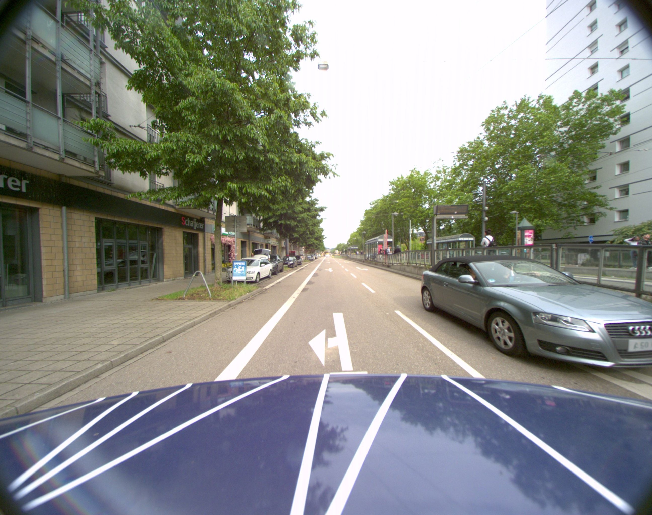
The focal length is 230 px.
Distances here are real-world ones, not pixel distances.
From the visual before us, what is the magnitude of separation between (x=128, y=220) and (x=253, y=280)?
6.10m

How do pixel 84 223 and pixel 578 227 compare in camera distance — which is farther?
pixel 578 227

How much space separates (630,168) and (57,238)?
158 ft

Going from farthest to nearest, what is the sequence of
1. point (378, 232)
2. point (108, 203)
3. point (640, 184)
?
point (378, 232) → point (640, 184) → point (108, 203)

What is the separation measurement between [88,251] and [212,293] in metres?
4.73

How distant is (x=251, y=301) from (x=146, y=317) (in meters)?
3.20

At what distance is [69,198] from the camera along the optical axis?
778 centimetres

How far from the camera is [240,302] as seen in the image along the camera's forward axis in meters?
8.14

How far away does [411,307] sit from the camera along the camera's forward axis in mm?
6814

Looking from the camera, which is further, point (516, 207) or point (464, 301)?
point (516, 207)

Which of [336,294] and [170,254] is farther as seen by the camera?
[170,254]

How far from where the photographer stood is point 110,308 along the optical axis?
22.9ft

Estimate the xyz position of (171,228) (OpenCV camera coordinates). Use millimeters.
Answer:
(-8908, -1807, 13103)

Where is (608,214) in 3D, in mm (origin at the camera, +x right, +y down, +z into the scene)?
(34539, -5620, 28098)

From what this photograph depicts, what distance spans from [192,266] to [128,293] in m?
6.81

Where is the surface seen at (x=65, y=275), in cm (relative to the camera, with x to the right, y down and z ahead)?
(-882, 54, 772)

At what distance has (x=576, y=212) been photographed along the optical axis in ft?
86.9

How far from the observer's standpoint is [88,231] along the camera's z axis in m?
8.57

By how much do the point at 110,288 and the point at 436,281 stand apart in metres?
12.7

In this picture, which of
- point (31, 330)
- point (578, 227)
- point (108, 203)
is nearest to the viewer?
point (31, 330)

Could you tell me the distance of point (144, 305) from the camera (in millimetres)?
7636

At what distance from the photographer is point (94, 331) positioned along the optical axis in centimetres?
501

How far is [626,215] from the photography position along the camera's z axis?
26.3 meters
